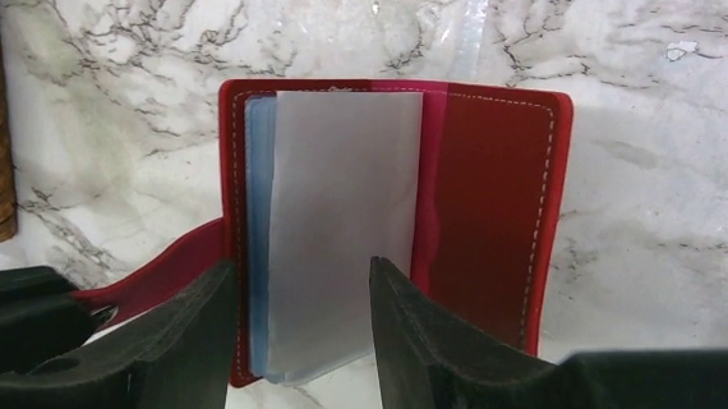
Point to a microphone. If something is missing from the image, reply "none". none
Point to the small red folding card holder. If something is missing from the image, reply "none". (491,202)
